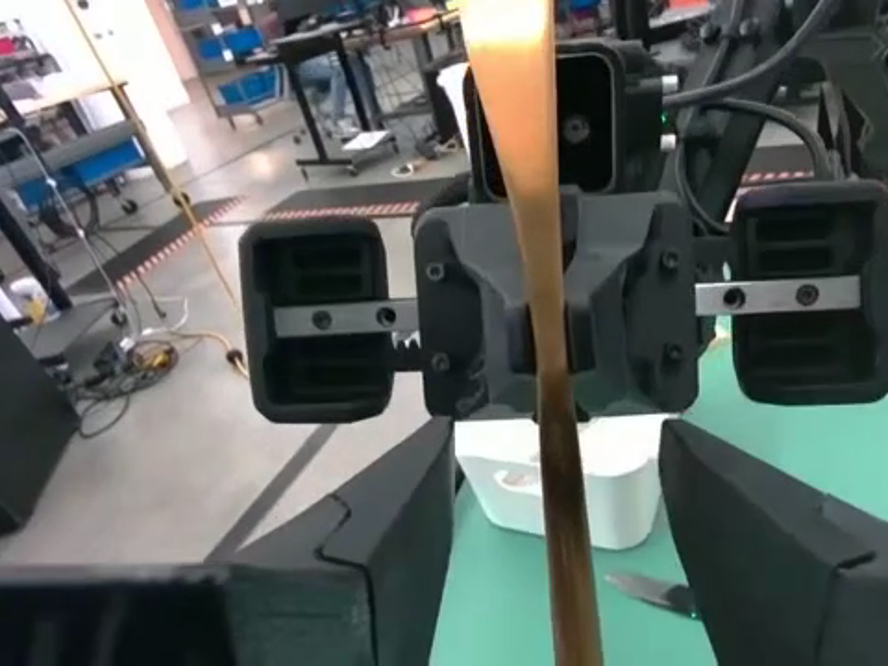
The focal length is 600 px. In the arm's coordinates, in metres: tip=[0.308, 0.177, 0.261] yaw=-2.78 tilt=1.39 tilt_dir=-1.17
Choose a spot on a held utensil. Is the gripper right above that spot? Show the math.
Held utensil: at (537, 317)
Where the gripper would land: (560, 443)
Gap right in the picture: about 0.001 m
Gap up in the picture: about 0.001 m
Picture right, in the arm's axes = (cos(yaw), sin(yaw)) = (cos(-2.78), sin(-2.78)) = (-0.935, -0.354)
Picture up, in the arm's axes = (-sin(yaw), cos(yaw)) = (0.354, -0.935)
Move = gap right * picture right + gap up * picture up = 0.001 * (-0.935, -0.354) + 0.001 * (0.354, -0.935) = (-0.001, -0.001) m
New position = tip + move = (0.308, 0.177) + (-0.001, -0.001) = (0.307, 0.176) m
Length of the move = sqrt((-0.001)^2 + (-0.001)^2) = 0.001 m
Lined up (within 0.02 m)? 0.001 < 0.02, so yes
